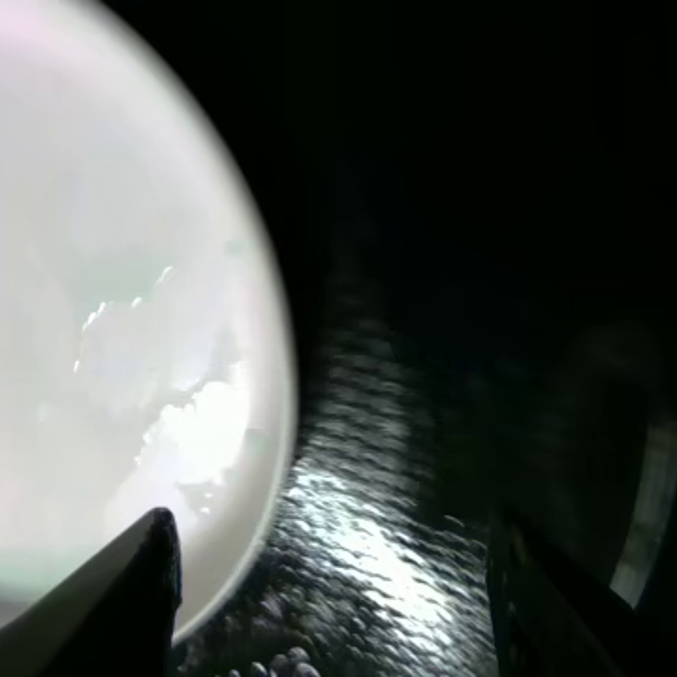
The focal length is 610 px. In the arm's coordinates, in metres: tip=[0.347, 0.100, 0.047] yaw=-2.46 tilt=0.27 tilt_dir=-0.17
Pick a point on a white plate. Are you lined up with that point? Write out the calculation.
White plate: pixel (96, 320)
Spot straight below the gripper: (365, 427)
Error right in the picture ≈ -0.068 m
Error up in the picture ≈ 0.024 m
Picture right, in the arm's axes = (cos(yaw), sin(yaw)) = (cos(-2.46), sin(-2.46)) = (-0.777, -0.630)
Picture up, in the arm's axes = (-sin(yaw), cos(yaw)) = (0.630, -0.777)
Move = error right · picture right + error up · picture up = -0.068 · (-0.777, -0.630) + 0.024 · (0.630, -0.777) = (0.068, 0.024) m
Target = tip + move = (0.347, 0.100) + (0.068, 0.024) = (0.415, 0.124) m
Distance to move = √(0.068² + 0.024²) = 0.072 m
Lined up (within 0.02 m)? 0.072 ≥ 0.02, so no
